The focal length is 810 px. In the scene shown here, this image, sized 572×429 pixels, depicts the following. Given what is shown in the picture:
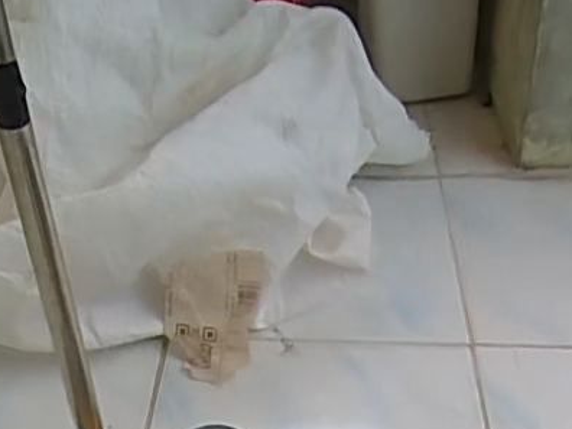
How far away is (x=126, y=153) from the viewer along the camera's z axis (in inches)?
28.67

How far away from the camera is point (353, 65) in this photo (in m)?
0.839

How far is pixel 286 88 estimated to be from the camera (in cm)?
74.1

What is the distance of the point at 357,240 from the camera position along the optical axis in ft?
2.728

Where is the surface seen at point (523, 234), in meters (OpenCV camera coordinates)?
(0.272, 0.024, 0.978)

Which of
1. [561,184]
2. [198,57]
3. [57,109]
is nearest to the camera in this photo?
[57,109]

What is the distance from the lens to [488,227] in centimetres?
98.2

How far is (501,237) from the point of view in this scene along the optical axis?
3.190 ft

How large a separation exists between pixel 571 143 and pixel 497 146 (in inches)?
7.56

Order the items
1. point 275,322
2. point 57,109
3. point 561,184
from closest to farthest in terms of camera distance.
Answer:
point 57,109, point 275,322, point 561,184

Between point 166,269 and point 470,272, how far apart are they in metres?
0.373

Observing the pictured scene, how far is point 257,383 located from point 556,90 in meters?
0.470

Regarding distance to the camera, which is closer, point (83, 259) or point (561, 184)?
point (83, 259)

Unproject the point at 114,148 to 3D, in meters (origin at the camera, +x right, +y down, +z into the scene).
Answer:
(-0.155, -0.060, 0.719)

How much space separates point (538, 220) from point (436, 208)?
0.116 metres

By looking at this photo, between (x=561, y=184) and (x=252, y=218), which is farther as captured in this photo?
(x=561, y=184)

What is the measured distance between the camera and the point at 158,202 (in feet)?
2.266

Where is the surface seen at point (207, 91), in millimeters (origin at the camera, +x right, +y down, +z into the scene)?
(-74, -115, 756)

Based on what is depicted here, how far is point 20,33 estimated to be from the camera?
66.6 cm

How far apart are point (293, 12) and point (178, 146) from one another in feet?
0.702

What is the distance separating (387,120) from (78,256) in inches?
14.72

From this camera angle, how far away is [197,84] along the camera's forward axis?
29.26 inches

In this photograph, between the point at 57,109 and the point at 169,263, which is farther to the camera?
the point at 169,263
